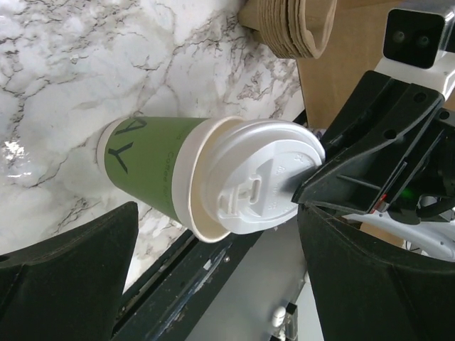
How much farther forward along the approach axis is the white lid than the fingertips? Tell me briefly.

About 2.6 centimeters along the axis.

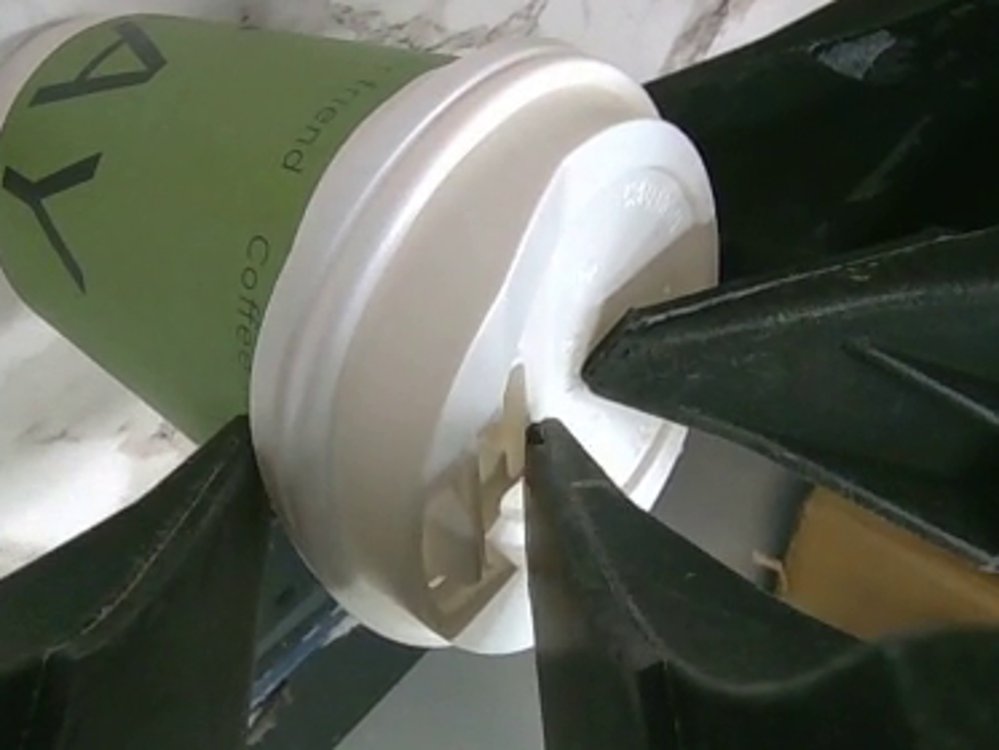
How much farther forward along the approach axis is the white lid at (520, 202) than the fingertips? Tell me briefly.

About 1.1 centimeters along the axis.

